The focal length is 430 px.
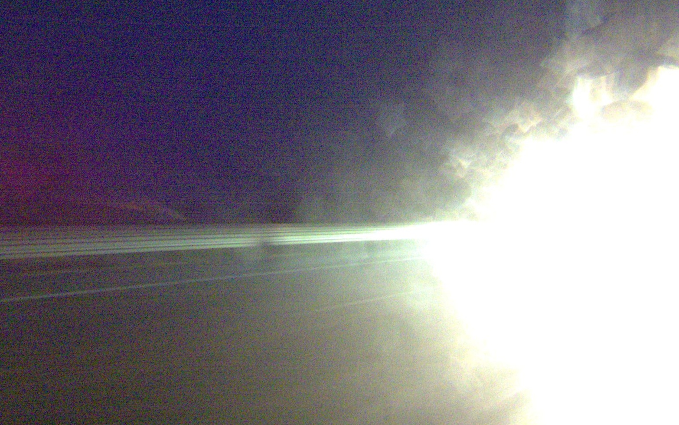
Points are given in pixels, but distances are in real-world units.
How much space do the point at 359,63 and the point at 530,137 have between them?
5.53 ft

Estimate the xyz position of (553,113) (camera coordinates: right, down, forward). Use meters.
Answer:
(1.20, -0.54, 2.54)

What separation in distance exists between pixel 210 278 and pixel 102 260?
3.99 metres

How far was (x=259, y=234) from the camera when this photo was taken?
14427 millimetres

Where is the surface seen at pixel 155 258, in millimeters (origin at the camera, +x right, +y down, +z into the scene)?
(-5537, 1333, 12510)

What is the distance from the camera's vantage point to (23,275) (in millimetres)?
9627

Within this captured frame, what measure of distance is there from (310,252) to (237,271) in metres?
5.56

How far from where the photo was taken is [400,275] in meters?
10.6

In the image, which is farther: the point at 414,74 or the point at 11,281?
the point at 11,281

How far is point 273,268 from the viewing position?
36.1 ft

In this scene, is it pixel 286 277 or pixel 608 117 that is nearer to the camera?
pixel 608 117

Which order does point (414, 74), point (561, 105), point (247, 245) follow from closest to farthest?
point (414, 74)
point (561, 105)
point (247, 245)

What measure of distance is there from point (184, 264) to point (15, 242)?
167 inches

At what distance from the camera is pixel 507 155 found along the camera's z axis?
2482mm

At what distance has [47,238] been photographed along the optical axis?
10027 millimetres

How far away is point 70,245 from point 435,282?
891cm

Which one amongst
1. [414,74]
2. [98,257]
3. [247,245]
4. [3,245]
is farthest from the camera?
[247,245]

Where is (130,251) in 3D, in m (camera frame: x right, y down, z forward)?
(-5.79, 1.05, 11.49)

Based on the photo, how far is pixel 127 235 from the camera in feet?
37.3

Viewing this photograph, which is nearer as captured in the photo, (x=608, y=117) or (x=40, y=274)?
(x=608, y=117)

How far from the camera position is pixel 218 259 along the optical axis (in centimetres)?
1336

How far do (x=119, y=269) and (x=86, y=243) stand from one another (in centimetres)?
105

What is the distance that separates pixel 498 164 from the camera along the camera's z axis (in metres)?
2.68
